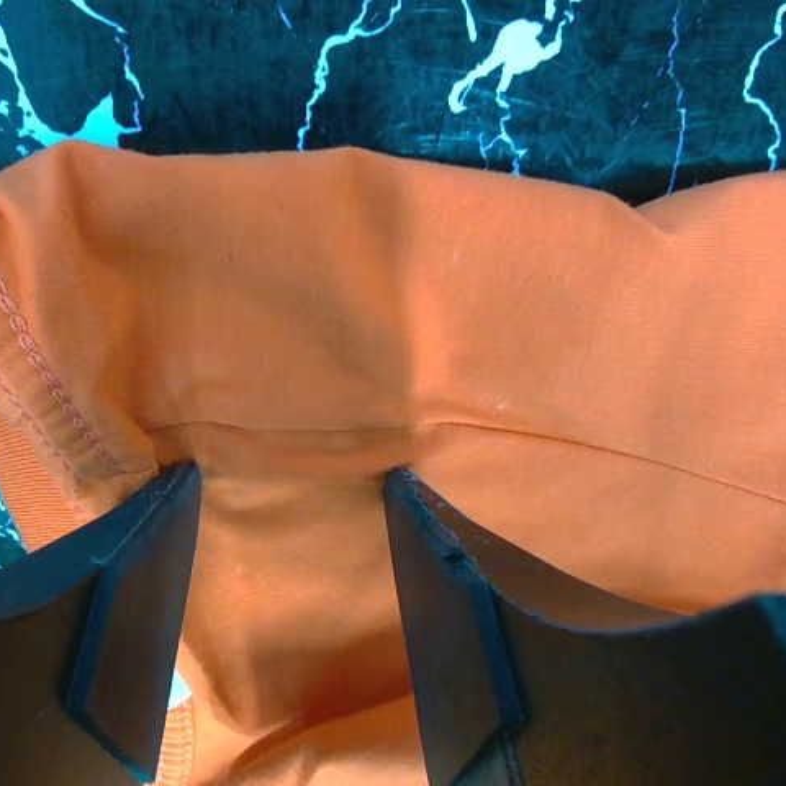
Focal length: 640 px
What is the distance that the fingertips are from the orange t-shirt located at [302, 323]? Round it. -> My estimate: 4 cm.
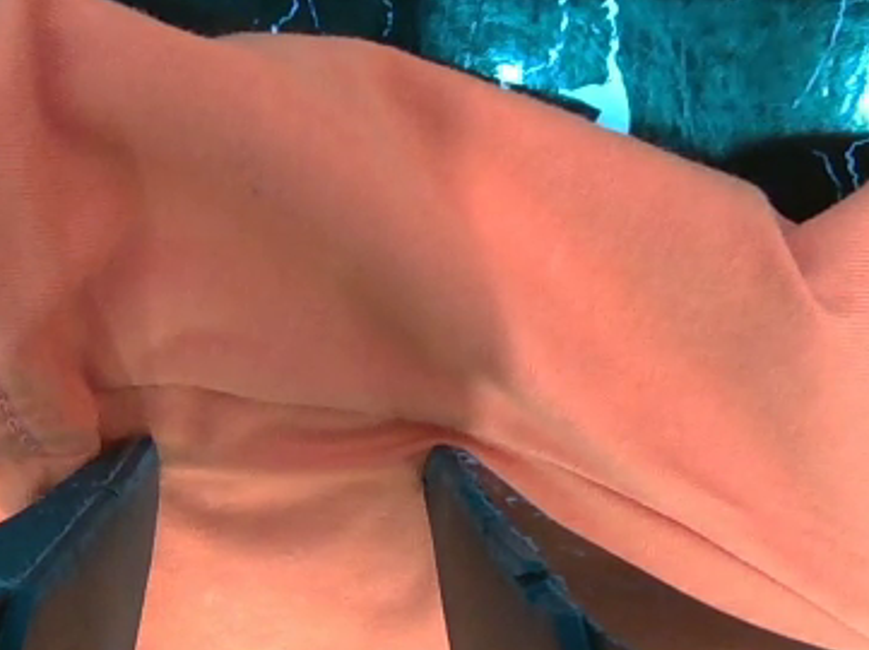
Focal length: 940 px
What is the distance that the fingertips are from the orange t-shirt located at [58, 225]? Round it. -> My estimate: 5 cm.
